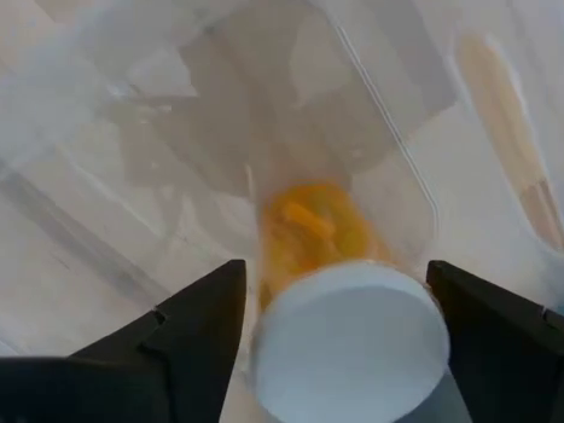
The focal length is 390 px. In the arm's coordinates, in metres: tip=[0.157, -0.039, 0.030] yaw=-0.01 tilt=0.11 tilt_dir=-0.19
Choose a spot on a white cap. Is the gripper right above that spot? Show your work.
White cap: pixel (348, 364)
Where the gripper would land: (342, 275)
Gap right in the picture ≈ -0.004 m
Gap up in the picture ≈ -0.004 m
Picture right, in the arm's axes = (cos(yaw), sin(yaw)) = (cos(-0.01), sin(-0.01)) = (1.000, -0.010)
Picture up, in the arm's axes = (-sin(yaw), cos(yaw)) = (0.010, 1.000)
Move = gap right × picture right + gap up × picture up = -0.004 × (1.000, -0.010) + (-0.004) × (0.010, 1.000) = (-0.004, -0.004) m
New position = tip + move = (0.157, -0.039) + (-0.004, -0.004) = (0.153, -0.043) m
Length of the move = √((-0.004)² + (-0.004)²) = 0.006 m
Lined up (within 0.02 m)? 0.006 < 0.02, so yes
